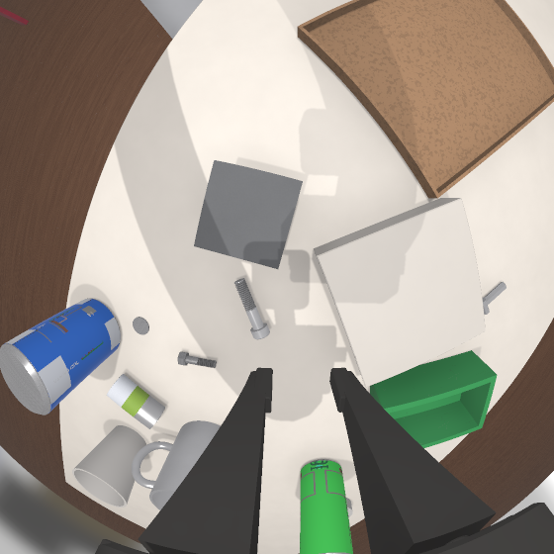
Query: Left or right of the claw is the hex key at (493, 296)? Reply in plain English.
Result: To center on the hex key at (493, 296), the arm must translate right.
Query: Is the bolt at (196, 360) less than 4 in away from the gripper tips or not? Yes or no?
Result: No
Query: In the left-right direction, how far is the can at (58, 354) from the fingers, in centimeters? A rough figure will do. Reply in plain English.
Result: Taken left-right from the claw, the can at (58, 354) is located 18 cm left.
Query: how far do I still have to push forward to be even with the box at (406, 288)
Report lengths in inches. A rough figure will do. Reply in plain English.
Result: Depth-wise, along the approach, the box at (406, 288) lies in front of the fingers by 3 in.
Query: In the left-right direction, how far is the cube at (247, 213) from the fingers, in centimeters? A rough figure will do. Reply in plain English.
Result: The horizontal offset in the image from the tool tip to the cube at (247, 213) is 3 cm left.
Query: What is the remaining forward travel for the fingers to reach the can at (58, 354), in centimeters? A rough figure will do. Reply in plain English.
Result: The forward distance from the fingertips along the tool axis to the can at (58, 354) is 5 cm.
